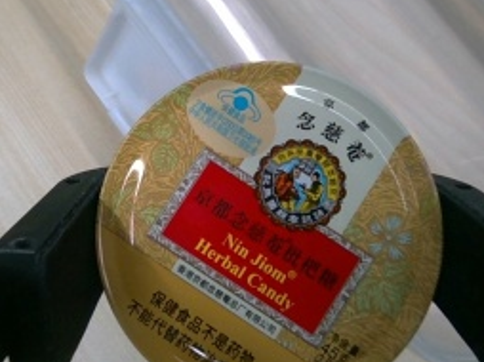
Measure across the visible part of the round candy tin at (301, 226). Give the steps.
True size ~ 6.5 cm
Endpoints: (100, 226), (439, 226)
Apparent size = 439 - 100 = 339 px
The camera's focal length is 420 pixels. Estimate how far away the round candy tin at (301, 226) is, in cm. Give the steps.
Distance from the camera = focal length * true size / apparent size = 420 * 6.5 / 339 = 8.1 cm
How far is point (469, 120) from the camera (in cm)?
26.0
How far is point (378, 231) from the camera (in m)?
0.08
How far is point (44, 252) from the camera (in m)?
0.07
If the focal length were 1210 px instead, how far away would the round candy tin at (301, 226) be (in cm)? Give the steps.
Distance from the camera = focal length * true size / apparent size = 1210 * 6.5 / 339 = 23.2 cm
